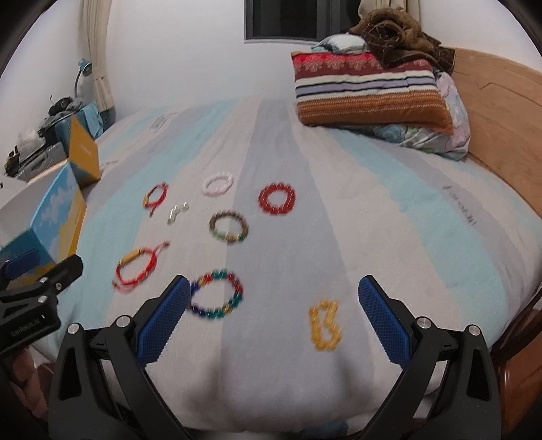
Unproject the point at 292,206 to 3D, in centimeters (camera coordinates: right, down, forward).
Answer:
(2.5, -2.3, 33.6)

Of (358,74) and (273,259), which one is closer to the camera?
(273,259)

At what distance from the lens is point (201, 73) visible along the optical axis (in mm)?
975

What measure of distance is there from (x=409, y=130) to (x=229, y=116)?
2.602 ft

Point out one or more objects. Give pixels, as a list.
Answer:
- wooden headboard (501,112)
- multicoloured bead bracelet (217,294)
- yellow bead bracelet (325,325)
- small red cord bracelet (156,198)
- pink bracelet (219,184)
- brown bead bracelet (229,226)

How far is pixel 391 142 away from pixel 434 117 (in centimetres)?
23.1

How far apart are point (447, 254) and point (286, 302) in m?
0.269

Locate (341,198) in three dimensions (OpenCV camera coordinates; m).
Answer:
(0.114, -0.040, 0.359)

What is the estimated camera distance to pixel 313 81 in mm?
735

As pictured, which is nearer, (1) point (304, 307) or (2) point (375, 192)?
(1) point (304, 307)

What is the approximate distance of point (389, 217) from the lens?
12.59 inches

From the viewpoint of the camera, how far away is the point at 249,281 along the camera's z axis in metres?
0.229

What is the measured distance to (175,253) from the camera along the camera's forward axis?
25.3 centimetres

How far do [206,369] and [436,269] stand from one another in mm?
313

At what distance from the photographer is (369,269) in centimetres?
24.1

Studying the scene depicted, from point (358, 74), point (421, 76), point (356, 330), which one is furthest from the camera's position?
point (358, 74)

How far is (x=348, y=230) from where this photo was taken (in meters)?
0.295

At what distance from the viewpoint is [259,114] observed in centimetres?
89.1
